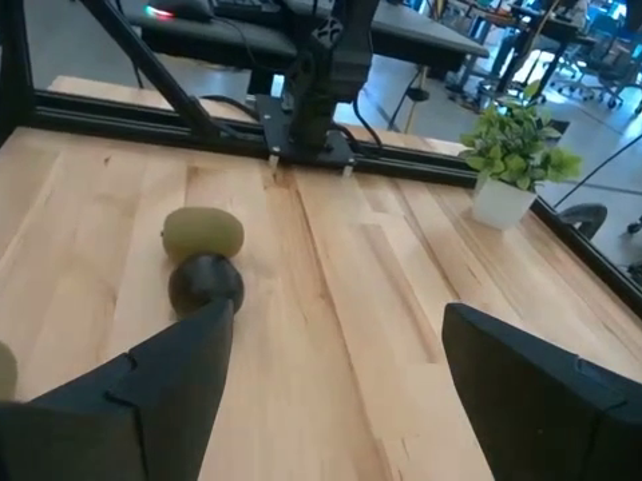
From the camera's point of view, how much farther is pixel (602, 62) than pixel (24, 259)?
172.7 inches
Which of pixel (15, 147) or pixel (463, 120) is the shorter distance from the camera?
pixel (15, 147)
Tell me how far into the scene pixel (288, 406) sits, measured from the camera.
12.0 inches
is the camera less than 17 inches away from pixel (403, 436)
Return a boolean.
true
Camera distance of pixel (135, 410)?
2.3 inches
